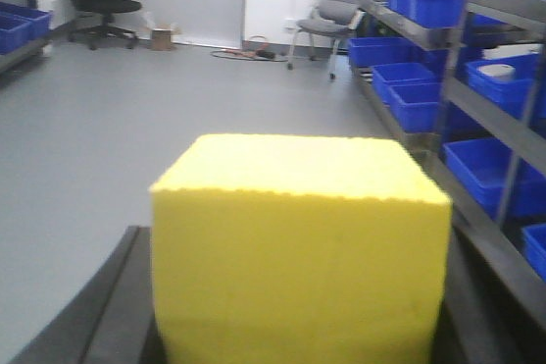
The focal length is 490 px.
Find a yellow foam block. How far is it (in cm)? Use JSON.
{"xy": [301, 260], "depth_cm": 7.6}
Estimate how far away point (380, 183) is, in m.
0.079
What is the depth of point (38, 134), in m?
2.572
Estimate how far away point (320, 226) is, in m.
0.075
